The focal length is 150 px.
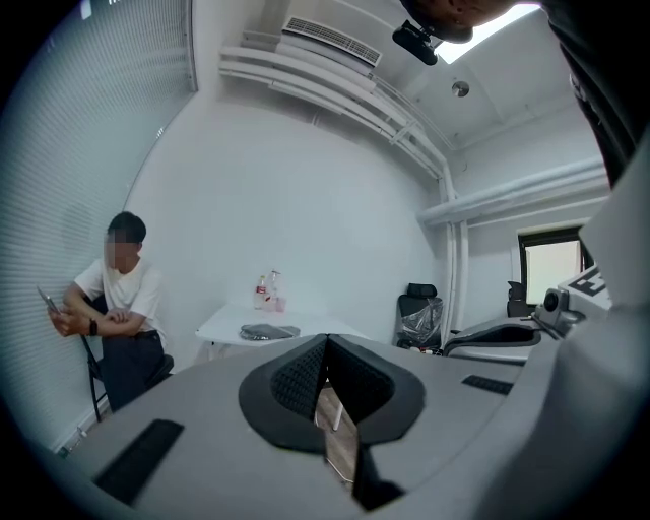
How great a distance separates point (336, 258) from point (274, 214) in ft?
2.114

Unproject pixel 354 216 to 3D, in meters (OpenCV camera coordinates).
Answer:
(0.292, -0.429, 1.480)

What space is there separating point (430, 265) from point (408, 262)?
556mm

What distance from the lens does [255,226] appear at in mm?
1087

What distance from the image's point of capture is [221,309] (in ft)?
2.698

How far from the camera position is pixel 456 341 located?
9.9 cm

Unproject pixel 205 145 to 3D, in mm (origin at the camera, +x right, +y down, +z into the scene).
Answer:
(-1020, -971, 916)

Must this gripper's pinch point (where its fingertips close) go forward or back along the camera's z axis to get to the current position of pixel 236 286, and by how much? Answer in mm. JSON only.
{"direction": "forward", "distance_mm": 894}

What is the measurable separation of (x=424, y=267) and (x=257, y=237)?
2109 mm

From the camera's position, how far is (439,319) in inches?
55.99

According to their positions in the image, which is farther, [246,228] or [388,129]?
[388,129]

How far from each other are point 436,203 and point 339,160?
1.746 m

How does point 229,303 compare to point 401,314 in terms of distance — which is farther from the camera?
point 401,314

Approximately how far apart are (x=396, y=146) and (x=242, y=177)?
7.445 feet

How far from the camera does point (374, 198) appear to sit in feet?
5.302

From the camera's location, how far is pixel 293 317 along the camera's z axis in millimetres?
1002

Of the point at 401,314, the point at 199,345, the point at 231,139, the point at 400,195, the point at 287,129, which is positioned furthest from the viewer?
the point at 400,195

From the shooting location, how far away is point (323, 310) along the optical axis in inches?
50.37

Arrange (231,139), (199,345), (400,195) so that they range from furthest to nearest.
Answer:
(400,195), (231,139), (199,345)

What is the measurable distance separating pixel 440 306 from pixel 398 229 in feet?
3.442

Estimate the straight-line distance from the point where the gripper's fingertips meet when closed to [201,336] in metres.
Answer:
0.627

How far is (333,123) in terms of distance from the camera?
1477 millimetres

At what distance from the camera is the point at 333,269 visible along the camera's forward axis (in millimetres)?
1342

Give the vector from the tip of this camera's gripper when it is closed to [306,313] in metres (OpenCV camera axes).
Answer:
(-0.166, 0.381, 1.080)

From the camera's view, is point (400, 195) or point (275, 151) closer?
point (275, 151)

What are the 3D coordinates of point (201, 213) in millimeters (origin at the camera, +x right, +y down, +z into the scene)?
(-911, -338, 917)

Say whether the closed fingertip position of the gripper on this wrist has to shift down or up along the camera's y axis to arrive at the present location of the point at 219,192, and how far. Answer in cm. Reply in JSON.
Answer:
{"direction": "up", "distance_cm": 57.0}
